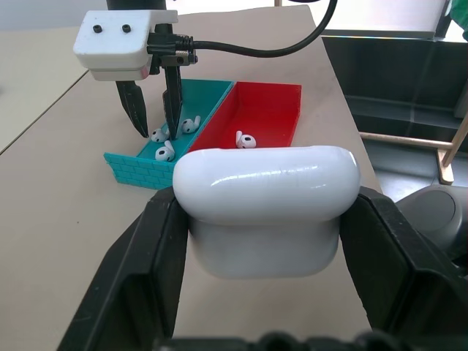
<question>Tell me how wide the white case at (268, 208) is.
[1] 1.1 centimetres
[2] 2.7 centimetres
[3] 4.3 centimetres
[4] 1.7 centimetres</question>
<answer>3</answer>
